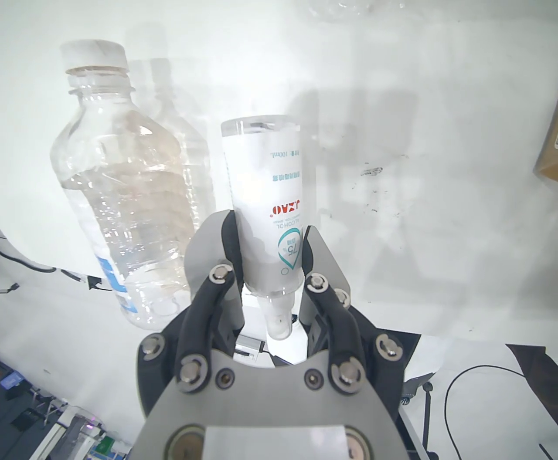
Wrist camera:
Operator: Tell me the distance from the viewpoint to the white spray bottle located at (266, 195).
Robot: 10.0 cm
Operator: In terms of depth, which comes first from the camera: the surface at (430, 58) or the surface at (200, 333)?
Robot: the surface at (200, 333)
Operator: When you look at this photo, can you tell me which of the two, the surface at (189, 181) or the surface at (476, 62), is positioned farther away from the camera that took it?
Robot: the surface at (189, 181)
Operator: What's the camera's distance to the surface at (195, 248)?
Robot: 10.2 cm
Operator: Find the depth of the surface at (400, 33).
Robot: 9.5 cm
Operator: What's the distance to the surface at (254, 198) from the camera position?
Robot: 10.2 cm
